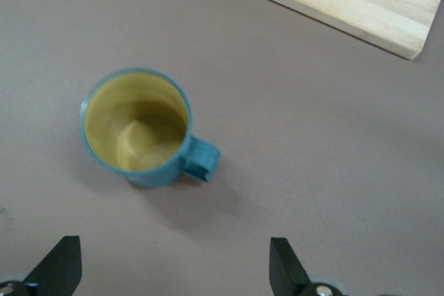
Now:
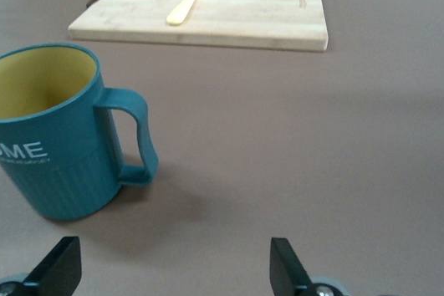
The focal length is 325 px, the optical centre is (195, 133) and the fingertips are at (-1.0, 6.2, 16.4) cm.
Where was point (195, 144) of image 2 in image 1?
[250, 142]
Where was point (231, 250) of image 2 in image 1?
[249, 245]
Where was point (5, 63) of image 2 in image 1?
[112, 85]
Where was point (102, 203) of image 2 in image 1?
[168, 183]
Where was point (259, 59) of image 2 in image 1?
[341, 50]
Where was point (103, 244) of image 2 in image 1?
[164, 213]
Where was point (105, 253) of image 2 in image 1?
[165, 221]
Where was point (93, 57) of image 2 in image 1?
[181, 93]
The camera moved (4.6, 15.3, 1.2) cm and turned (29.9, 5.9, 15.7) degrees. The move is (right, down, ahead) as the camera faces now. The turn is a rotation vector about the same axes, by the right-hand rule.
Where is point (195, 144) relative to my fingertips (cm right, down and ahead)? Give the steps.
Same point in image 1: (250, 142)
Lens distortion: small
Corrected for the turn = (250, 142) rotated by (-29.9, -5.9, -15.7) degrees = (248, 314)
Disparity in y = 314 - 144 = 170 px
Pixels from centre = 314 - 133 = 181 px
Depth = (focal length * move down - pixels from centre * move ahead) / disparity = (325 * 15.3 - 181 * 1.2) / 170 = (4972.5 - 217.2) / 170 = 4755.3 / 170 = 28.0 cm
Right of the camera = (x - centre x) * depth / focal length = (195 - 195) * 28.0 / 325 = 0.0 cm
Down from the camera = (y - centre y) * depth / focal length = (144 - 133) * 28.0 / 325 = 0.9 cm
From the fingertips = (right, down, depth) - fingertips = (0.0, 0.9, 28.0) - (-1.0, 6.2, 16.4) = (1.0, -5.3, 11.6) cm
If I closed now, would that point be between the fingertips? no
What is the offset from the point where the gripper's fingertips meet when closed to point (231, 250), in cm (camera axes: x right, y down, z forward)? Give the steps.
Same point in image 1: (249, 245)
Lens distortion: small
Corrected for the turn = (249, 245) rotated by (-29.9, -5.9, -15.7) degrees = (298, 470)
Disparity in y = 470 - 250 = 220 px
Pixels from centre = 470 - 133 = 337 px
Depth = (focal length * move down - pixels from centre * move ahead) / disparity = (325 * 15.3 - 337 * 1.2) / 220 = (4972.5 - 404.4) / 220 = 4568.1 / 220 = 20.8 cm
Right of the camera = (x - centre x) * depth / focal length = (231 - 195) * 20.8 / 325 = 2.3 cm
Down from the camera = (y - centre y) * depth / focal length = (250 - 133) * 20.8 / 325 = 7.5 cm
From the fingertips = (right, down, depth) - fingertips = (2.3, 7.5, 20.8) - (-1.0, 6.2, 16.4) = (3.3, 1.3, 4.4) cm
If I closed now, would that point be between the fingertips? no
